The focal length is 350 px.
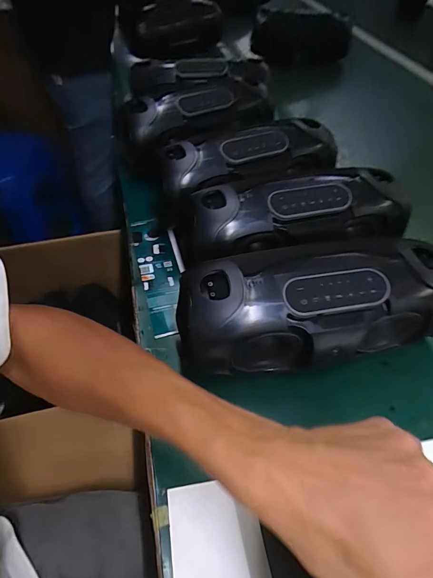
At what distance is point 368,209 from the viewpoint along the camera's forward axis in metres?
0.448

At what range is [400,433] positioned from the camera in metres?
0.228

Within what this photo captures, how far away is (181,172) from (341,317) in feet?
1.018

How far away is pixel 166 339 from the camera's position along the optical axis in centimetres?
45.2

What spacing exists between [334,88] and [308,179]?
909 mm

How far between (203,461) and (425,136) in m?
1.530

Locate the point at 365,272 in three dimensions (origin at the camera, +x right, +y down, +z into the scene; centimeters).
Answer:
(14.7, -1.7, 34.9)

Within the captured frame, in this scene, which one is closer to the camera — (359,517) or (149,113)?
(359,517)

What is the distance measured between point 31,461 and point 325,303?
466 mm

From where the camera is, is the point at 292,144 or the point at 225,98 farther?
the point at 225,98

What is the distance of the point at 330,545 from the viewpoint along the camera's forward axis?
0.619 feet

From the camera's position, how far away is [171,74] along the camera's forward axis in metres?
0.702

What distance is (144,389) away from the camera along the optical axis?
0.842 feet

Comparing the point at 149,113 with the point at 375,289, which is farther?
the point at 149,113

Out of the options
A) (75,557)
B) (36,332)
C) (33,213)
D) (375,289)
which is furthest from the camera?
(33,213)

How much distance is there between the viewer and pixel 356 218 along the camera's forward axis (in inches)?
17.67

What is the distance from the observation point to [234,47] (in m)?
1.223

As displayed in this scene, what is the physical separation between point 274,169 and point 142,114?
0.818ft

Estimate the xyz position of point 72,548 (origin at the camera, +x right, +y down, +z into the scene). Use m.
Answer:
(-0.174, 0.314, 0.428)

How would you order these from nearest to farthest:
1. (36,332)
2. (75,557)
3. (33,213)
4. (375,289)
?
1. (36,332)
2. (375,289)
3. (75,557)
4. (33,213)

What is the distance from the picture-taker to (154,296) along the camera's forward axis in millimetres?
482

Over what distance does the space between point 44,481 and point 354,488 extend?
0.488 meters

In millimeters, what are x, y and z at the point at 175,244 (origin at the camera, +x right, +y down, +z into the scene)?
(-65, -70, 566)
